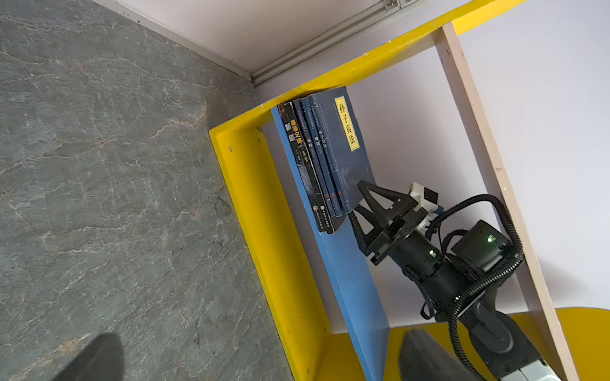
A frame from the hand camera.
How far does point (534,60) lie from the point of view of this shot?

691 mm

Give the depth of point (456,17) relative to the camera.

452 mm

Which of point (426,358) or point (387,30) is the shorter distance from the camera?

point (426,358)

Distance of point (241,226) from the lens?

627 mm

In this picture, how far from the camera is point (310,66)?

835 mm

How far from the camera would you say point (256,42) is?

742 mm

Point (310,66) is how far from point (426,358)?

814 mm

